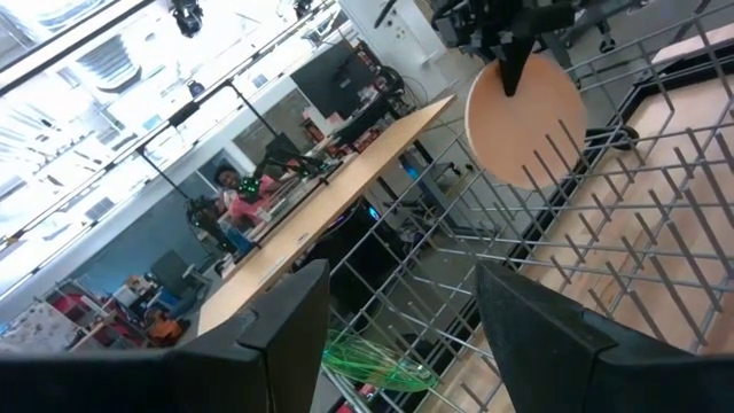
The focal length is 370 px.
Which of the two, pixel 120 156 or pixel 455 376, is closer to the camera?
pixel 455 376

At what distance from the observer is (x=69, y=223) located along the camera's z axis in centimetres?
372.7

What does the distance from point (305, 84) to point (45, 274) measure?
3.311 meters

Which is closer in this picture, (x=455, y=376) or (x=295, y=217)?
(x=455, y=376)

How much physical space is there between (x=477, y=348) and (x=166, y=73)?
4310 mm

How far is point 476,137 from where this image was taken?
1.643 feet

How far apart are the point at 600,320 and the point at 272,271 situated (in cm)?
178.6

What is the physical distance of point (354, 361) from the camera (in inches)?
15.70

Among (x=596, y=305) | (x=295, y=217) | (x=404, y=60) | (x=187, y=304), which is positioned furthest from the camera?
(x=404, y=60)

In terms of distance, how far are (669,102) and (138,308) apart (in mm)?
4945

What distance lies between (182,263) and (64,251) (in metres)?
1.104

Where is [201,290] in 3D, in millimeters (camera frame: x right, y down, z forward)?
(-2012, 962, 4402)

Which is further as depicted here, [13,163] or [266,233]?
[13,163]

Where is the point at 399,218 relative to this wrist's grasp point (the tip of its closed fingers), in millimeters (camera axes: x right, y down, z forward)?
(239, 54, 3068)

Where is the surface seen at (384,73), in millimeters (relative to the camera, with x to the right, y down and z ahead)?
(116, -1104, 3014)

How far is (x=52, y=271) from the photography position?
12.191 feet

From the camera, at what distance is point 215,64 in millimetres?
3969

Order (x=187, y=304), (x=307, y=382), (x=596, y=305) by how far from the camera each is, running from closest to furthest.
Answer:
1. (x=307, y=382)
2. (x=596, y=305)
3. (x=187, y=304)

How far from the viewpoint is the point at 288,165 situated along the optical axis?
121.67 inches

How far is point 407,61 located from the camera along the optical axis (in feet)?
17.164

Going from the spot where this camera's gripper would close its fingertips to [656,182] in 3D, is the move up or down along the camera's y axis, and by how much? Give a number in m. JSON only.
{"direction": "up", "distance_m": 0.053}

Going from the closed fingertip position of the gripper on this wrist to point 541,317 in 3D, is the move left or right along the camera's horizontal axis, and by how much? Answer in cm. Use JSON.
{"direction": "right", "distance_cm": 2.3}

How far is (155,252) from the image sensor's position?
418.5 centimetres

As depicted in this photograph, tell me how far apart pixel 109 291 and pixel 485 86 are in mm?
4794

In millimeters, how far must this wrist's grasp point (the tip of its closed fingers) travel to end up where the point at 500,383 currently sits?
354

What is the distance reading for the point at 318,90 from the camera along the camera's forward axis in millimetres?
2927

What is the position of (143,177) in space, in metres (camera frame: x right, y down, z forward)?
(-2.405, -0.347, 3.918)
